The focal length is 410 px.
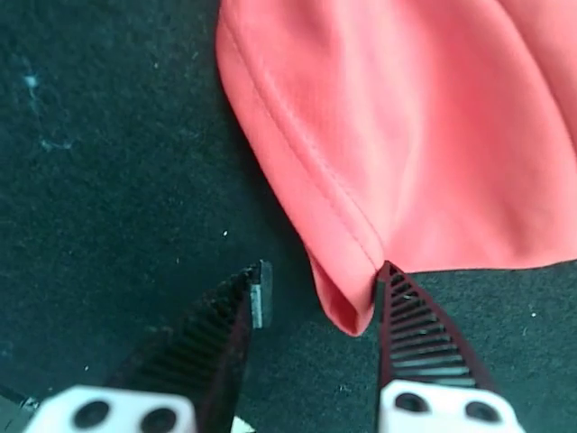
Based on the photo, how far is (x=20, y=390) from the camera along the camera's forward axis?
20.2cm

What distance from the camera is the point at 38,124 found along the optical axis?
5.41 inches

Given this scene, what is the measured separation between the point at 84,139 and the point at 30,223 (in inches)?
1.74

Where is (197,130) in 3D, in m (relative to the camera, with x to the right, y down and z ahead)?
(-0.029, -0.027, 0.135)

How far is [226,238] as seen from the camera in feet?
0.508

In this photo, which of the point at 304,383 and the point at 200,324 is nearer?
the point at 200,324

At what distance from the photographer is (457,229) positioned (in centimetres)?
13.7

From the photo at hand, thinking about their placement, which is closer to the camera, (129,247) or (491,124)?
(491,124)

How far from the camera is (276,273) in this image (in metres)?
0.162

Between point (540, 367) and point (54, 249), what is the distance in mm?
210

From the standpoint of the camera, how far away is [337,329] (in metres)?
0.175

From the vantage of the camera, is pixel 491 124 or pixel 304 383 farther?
pixel 304 383

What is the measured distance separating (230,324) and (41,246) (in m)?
0.100

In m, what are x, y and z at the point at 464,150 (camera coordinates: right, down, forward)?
(0.055, -0.019, 0.126)

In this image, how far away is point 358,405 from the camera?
0.639 feet

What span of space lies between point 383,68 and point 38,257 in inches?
5.77

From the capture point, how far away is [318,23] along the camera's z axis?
109 millimetres

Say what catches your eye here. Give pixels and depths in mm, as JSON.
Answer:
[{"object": "shirt", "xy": [406, 116], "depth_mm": 122}]
